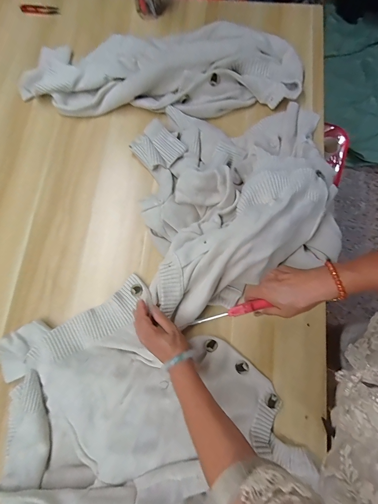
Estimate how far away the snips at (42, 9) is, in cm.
75.4
